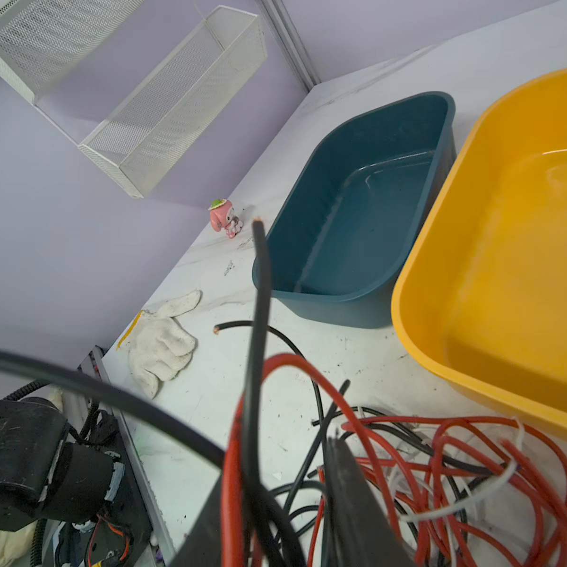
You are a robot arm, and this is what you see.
1. Annotating this image, I draw a line starting at the gripper and ending at the white glove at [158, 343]. Does it head right or left?
left
2. Starting a slow downward pan at the top of the picture, which would a viewer see before the other: the pink figurine or the white glove?
the pink figurine
